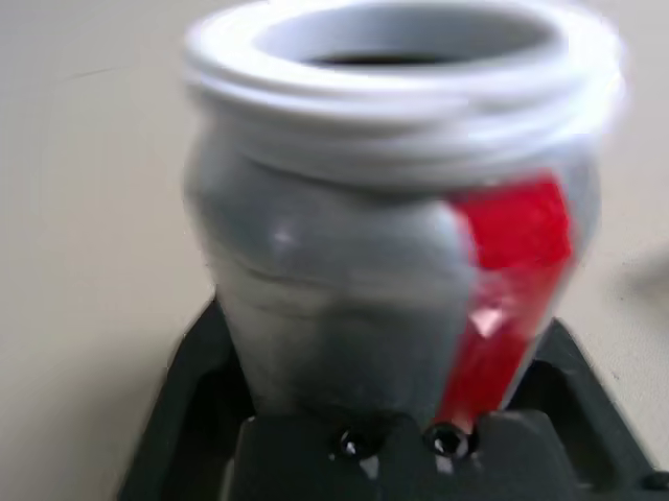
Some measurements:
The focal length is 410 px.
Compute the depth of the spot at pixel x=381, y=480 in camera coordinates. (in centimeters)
5.6
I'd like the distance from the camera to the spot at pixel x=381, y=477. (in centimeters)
5.6
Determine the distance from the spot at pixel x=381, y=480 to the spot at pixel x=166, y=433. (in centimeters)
3.8
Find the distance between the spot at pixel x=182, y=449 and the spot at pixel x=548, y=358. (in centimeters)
6.9
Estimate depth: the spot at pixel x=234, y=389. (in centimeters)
8.5
